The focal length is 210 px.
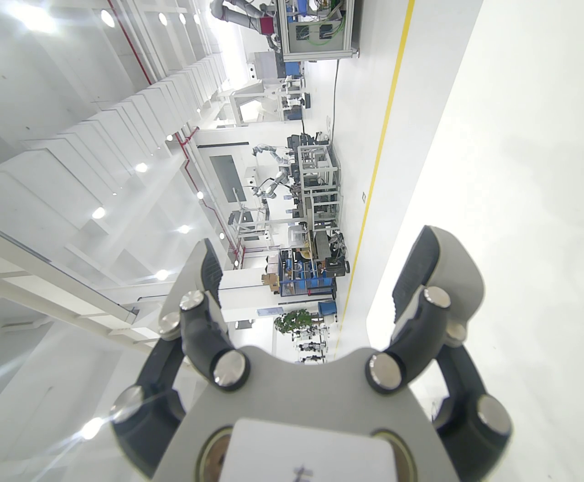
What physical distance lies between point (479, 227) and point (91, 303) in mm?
5815

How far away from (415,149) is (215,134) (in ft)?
18.227

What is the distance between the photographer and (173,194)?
16.999 feet

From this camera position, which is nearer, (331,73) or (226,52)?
(331,73)

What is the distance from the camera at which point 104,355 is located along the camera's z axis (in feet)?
14.154

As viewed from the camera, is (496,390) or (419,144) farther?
(419,144)

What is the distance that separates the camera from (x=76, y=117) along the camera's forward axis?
9.665 feet

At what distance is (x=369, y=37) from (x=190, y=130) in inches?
193.77

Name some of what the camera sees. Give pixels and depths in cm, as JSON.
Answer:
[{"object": "white table", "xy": [524, 136], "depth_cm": 19.7}]

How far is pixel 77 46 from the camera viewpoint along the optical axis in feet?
9.363

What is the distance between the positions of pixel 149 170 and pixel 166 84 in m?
1.857

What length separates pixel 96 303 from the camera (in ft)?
12.824

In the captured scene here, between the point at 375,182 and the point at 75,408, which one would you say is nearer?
the point at 375,182

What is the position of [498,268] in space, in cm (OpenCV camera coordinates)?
(22.0, 5.0, 23.7)

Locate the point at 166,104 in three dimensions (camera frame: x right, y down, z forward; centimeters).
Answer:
(-262.3, -221.3, 371.6)

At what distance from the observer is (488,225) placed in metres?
0.244

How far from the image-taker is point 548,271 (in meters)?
0.188

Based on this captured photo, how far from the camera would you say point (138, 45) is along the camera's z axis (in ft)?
11.733
